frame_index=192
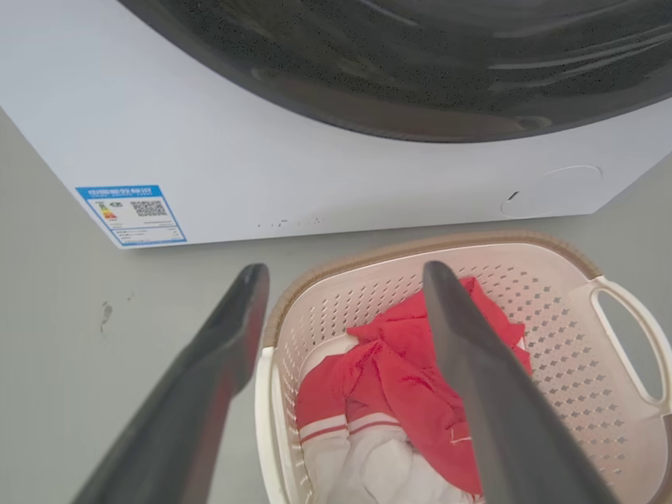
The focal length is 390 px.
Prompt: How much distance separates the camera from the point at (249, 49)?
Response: ~215 mm

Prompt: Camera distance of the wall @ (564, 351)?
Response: ~383 mm

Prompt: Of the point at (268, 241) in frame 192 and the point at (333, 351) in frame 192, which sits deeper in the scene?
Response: the point at (268, 241) in frame 192

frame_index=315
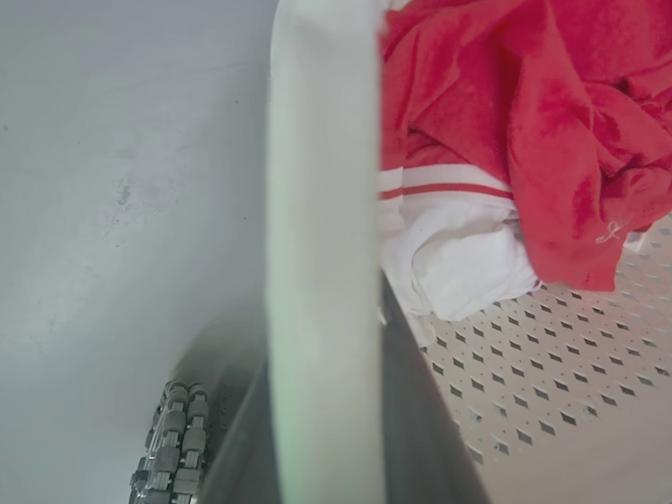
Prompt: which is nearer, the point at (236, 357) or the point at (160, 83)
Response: the point at (160, 83)

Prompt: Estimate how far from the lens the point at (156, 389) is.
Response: ~459 mm

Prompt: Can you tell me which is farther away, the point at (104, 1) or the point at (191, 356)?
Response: the point at (191, 356)

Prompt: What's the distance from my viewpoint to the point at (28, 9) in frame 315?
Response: ~345 mm

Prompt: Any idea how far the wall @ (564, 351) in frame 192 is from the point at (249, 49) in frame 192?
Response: ~388 mm

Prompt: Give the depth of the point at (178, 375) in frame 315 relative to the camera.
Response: ~471 mm

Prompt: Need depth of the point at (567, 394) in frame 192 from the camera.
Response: ~380 mm

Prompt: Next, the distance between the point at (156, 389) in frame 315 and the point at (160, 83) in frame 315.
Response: ~333 mm

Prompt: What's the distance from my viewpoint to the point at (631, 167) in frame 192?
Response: ~434 mm

